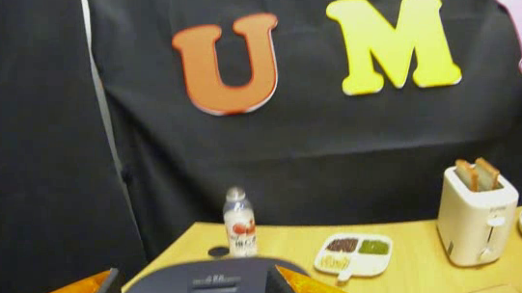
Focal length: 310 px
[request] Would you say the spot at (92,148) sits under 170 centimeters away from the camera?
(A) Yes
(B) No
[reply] (A)
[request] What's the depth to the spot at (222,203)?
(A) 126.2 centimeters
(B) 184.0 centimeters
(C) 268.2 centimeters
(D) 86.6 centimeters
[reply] (D)
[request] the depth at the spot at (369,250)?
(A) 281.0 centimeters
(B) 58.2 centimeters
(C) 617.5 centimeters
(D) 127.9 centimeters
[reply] (B)
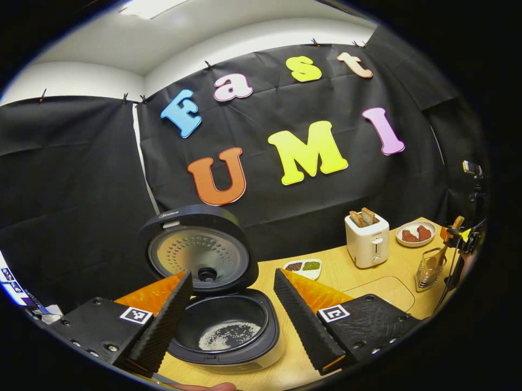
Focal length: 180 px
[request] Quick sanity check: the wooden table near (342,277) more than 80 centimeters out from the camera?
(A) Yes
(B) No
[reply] (B)
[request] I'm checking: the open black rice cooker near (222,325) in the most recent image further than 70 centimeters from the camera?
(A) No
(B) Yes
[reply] (A)
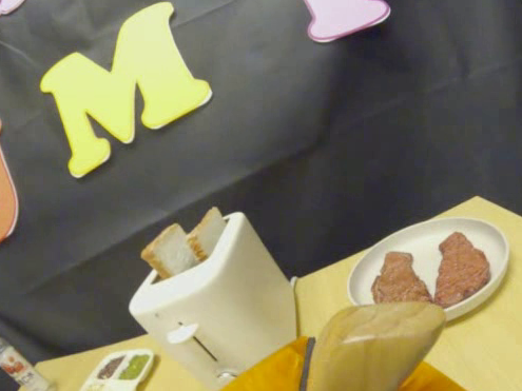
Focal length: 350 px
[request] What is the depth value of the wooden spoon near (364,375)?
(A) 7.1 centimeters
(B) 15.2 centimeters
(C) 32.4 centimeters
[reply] (A)
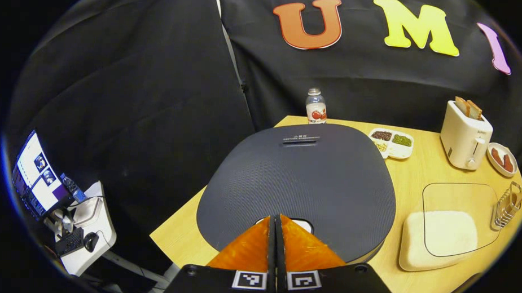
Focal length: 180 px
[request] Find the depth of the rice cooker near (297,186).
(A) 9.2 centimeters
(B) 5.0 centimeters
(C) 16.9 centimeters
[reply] (C)
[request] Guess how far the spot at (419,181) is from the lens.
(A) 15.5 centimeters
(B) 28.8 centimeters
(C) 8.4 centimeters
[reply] (B)
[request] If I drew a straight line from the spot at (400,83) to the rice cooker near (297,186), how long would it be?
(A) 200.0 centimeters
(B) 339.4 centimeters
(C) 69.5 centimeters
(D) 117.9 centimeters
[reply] (C)
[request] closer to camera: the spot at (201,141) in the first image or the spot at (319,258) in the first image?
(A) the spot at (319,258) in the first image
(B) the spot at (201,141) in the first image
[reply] (A)
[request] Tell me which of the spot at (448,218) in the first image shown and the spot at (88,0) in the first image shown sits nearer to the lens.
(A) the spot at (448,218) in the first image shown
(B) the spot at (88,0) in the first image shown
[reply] (A)
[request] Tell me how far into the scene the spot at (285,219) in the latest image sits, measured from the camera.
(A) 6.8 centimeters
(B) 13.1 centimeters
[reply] (B)
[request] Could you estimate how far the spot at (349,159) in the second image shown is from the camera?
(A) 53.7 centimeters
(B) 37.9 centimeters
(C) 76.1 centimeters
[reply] (C)
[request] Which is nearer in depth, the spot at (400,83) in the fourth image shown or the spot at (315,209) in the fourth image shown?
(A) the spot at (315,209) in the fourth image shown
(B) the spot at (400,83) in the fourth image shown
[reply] (A)
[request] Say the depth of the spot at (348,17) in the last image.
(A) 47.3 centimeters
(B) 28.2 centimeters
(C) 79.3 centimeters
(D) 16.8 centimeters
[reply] (A)
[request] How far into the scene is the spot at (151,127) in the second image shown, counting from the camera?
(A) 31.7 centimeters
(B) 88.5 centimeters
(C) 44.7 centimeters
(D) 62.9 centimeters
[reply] (B)
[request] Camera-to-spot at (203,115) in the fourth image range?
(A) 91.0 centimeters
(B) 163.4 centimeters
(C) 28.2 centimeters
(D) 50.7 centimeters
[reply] (A)
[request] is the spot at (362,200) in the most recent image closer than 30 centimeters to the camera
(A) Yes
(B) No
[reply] (A)
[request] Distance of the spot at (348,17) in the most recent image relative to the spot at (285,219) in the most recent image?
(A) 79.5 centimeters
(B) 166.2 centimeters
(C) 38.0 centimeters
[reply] (A)
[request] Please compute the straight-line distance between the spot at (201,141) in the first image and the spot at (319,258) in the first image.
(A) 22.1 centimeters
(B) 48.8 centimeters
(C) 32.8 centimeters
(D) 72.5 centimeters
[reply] (B)
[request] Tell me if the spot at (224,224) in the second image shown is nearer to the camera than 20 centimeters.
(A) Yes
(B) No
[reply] (B)
